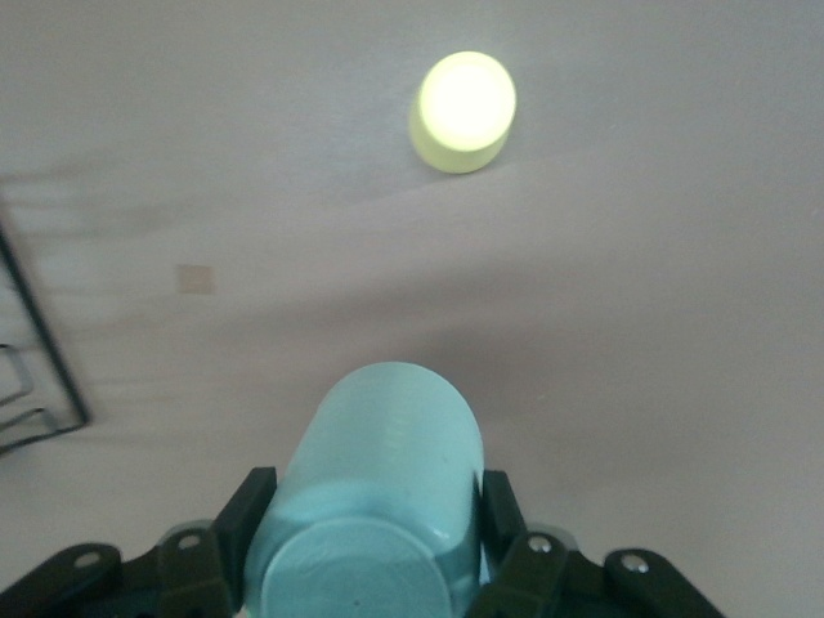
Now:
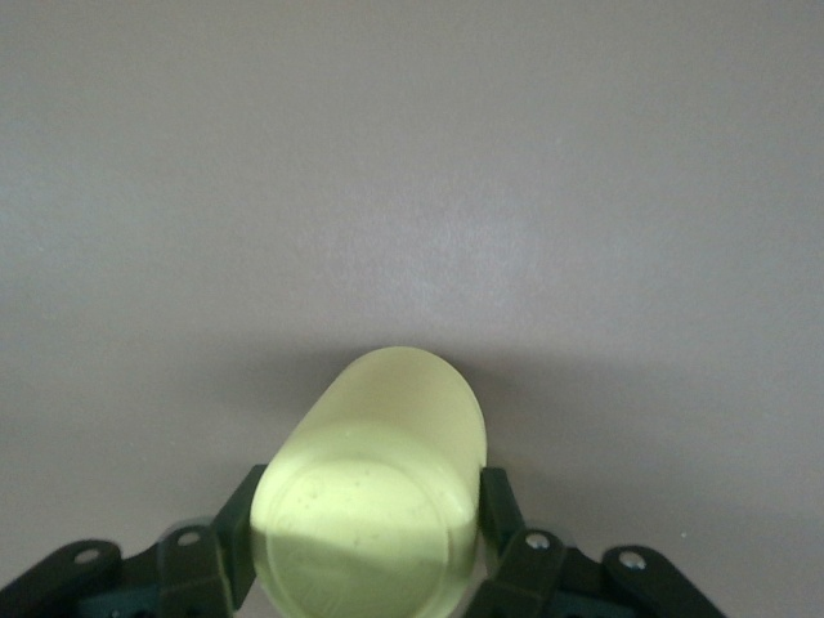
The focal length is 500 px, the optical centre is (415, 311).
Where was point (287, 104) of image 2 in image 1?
out of view
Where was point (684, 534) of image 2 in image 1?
[615, 99]
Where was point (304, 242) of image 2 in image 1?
[365, 20]
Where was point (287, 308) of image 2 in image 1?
[371, 62]
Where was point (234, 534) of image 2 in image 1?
on the gripper
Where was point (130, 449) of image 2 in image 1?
[316, 178]
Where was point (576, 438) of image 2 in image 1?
[546, 70]
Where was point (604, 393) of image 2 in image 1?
[553, 39]
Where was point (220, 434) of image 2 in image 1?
[361, 148]
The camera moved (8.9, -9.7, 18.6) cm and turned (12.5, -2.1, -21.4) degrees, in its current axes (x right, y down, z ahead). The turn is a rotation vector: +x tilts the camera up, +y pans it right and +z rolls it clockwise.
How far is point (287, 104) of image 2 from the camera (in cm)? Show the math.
Same point in image 1: out of view, so can't triangulate
Estimated depth: about 21.1 cm
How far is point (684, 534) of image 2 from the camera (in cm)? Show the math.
Same point in image 1: (615, 99)
Lens distortion: small
Without the rotation = (615, 99) rotated by (-12.5, 2.1, 21.4) degrees = (668, 300)
Disparity in y = 300 - 534 = -234 px
Pixels from centre = 300 - 311 = -11 px
Depth = (focal length * move down - pixels from centre * move ahead) / disparity = (500 * (-9.7) - (-11) * 18.6) / (-234) = (-4850 - (-204.6)) / (-234) = -4645.4 / (-234) = 19.9 cm
